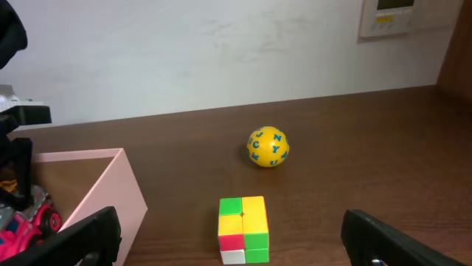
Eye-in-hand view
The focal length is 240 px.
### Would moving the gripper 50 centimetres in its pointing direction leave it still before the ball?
no

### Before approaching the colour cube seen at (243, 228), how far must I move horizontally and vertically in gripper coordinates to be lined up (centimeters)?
0.9 right / 11.2 down

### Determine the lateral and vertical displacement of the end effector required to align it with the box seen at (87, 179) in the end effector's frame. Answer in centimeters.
18.7 left / 10.9 down

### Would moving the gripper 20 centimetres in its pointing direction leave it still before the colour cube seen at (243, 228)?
no

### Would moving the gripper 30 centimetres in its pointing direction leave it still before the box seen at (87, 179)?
no

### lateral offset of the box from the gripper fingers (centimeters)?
18.7 left

